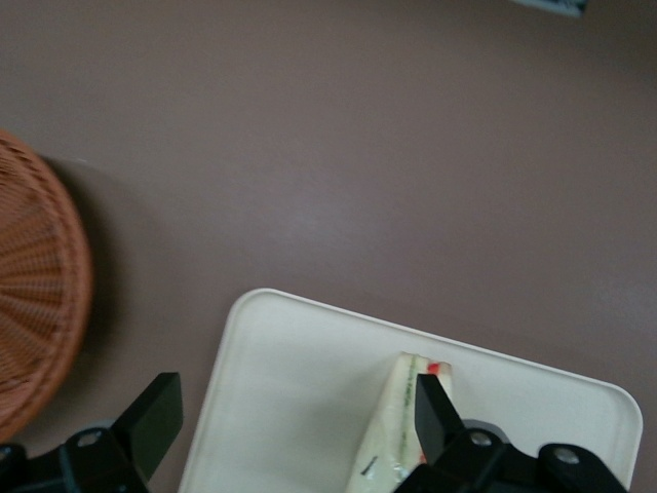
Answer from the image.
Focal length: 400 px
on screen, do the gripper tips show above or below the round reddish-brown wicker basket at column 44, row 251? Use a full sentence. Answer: The gripper tips appear below the round reddish-brown wicker basket at column 44, row 251 in the shot.
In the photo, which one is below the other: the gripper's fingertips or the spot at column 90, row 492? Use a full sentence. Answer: The spot at column 90, row 492 appears below the gripper's fingertips in the photo.
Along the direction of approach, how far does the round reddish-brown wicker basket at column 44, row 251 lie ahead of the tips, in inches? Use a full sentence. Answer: To be level with the round reddish-brown wicker basket at column 44, row 251, the gripper must still advance 8.0 inches.
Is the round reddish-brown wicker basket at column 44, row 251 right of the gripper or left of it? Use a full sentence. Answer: Relative to the gripper, the round reddish-brown wicker basket at column 44, row 251 is on the left.
